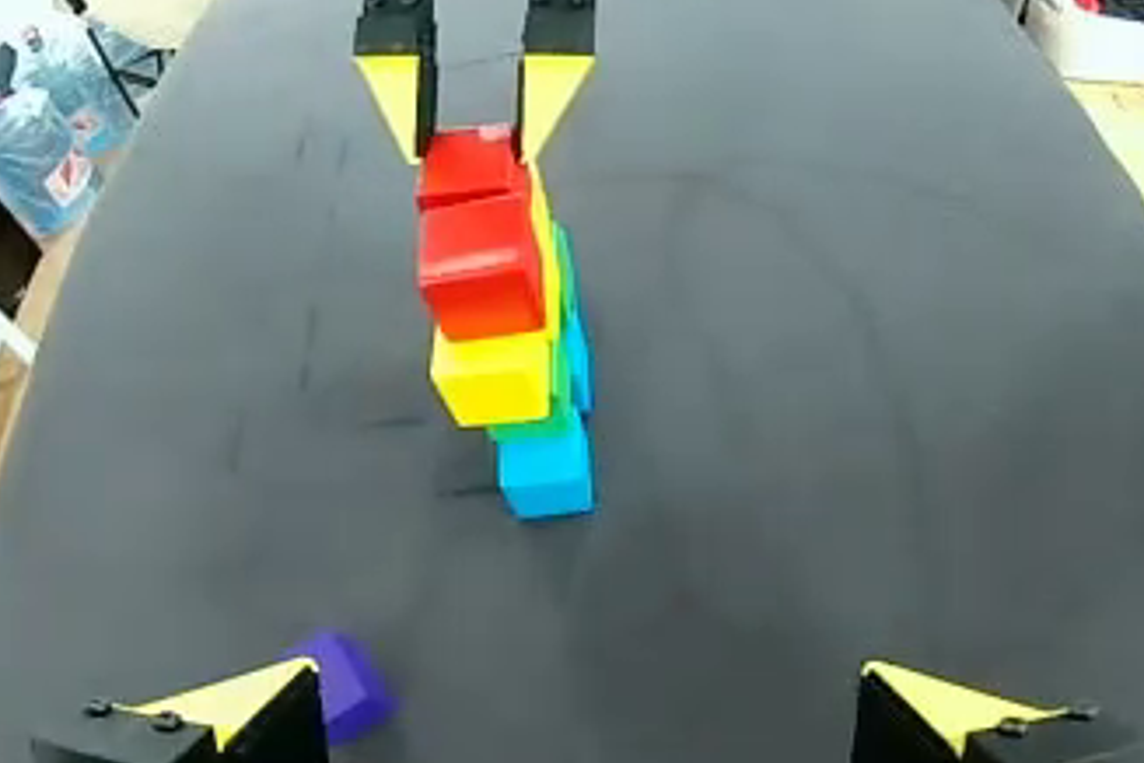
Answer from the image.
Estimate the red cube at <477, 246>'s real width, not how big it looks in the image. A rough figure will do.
35 millimetres
